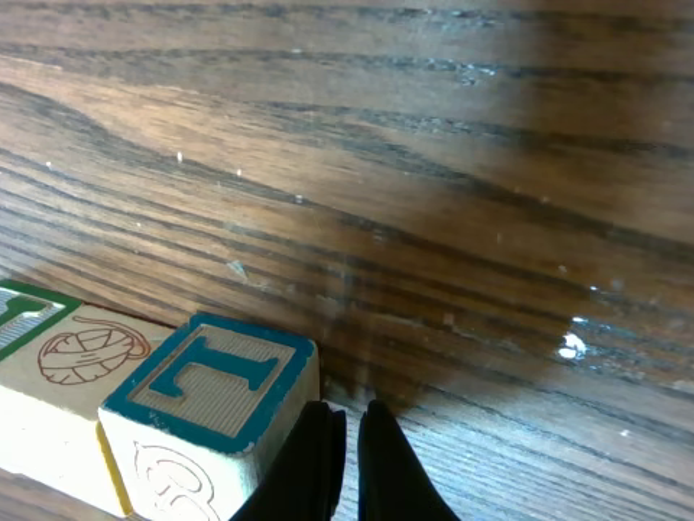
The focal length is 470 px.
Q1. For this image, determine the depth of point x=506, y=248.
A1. About 2.8 inches.

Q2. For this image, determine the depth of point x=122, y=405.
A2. About 3.2 inches.

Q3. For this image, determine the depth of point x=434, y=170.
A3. About 2.8 inches.

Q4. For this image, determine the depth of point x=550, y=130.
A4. About 2.4 inches.

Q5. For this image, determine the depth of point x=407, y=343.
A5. About 3.4 inches.

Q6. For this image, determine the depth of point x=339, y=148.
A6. About 2.9 inches.

